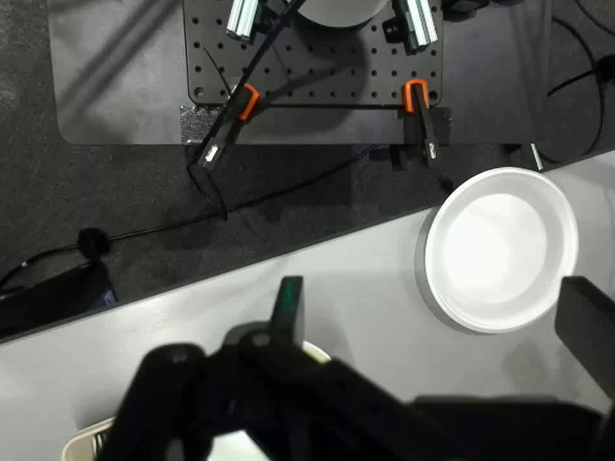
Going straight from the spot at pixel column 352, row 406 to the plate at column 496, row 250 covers 603 millimetres.
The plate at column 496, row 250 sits 632 millimetres from the camera.
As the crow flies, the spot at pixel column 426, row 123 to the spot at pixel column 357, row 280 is 218 millimetres.
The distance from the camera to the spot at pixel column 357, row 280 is 615 millimetres.
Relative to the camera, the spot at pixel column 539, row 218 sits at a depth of 633 millimetres.
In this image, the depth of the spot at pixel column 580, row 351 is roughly 138 millimetres.
